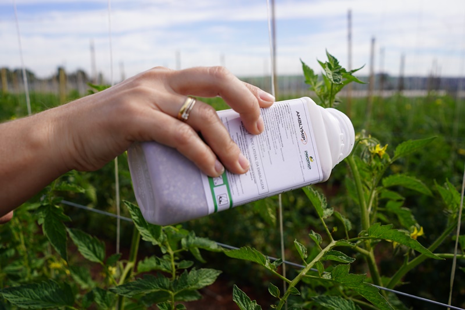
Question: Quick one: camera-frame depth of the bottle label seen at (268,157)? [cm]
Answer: About 50.0 cm

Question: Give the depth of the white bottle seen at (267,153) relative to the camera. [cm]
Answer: About 50.1 cm

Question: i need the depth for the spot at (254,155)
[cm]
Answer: About 49.4 cm

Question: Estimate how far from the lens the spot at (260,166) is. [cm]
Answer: About 49.5 cm

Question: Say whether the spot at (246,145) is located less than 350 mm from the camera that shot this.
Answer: No

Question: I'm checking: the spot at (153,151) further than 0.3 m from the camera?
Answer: Yes

